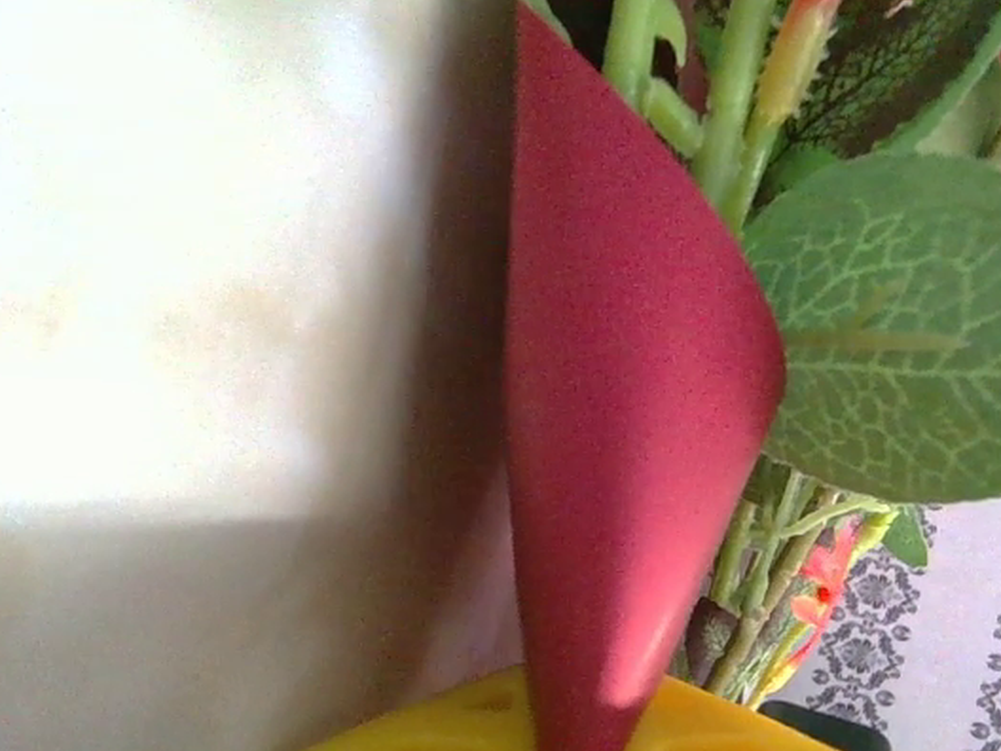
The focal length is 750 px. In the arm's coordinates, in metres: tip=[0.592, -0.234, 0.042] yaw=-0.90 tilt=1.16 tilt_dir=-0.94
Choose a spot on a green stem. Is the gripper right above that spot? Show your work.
Green stem: pixel (744, 25)
Going straight down, the gripper lands at: (460, 663)
Gap right in the picture ≈ 0.027 m
Gap up in the picture ≈ 0.076 m
Picture right, in the arm's axes = (cos(yaw), sin(yaw)) = (cos(-0.90), sin(-0.90)) = (0.622, -0.783)
Picture up, in the arm's axes = (-sin(yaw), cos(yaw)) = (0.783, 0.622)
Move = gap right · picture right + gap up · picture up = 0.027 · (0.622, -0.783) + 0.076 · (0.783, 0.622) = (0.076, 0.026) m
Target = tip + move = (0.592, -0.234) + (0.076, 0.026) = (0.668, -0.208) m
Length of the move = √(0.076² + 0.026²) = 0.080 m
Lined up (within 0.02 m)? 0.080 ≥ 0.02, so no
